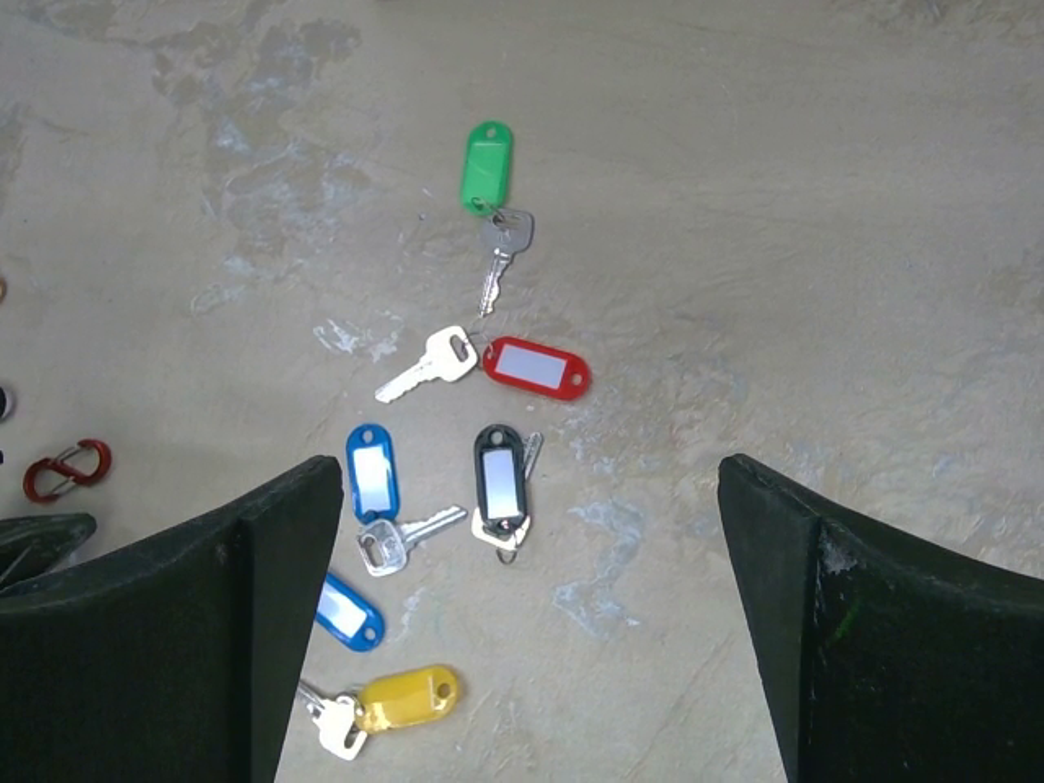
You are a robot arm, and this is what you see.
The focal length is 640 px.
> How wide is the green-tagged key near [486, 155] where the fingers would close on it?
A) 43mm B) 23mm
B
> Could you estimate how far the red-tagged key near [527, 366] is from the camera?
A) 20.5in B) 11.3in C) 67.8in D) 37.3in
B
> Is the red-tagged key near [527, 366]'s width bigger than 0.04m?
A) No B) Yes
A
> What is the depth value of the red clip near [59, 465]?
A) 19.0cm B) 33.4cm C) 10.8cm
B
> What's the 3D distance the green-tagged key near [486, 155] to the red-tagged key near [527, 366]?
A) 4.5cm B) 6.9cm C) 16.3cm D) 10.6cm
D
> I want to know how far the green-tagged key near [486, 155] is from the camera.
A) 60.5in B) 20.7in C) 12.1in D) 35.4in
C
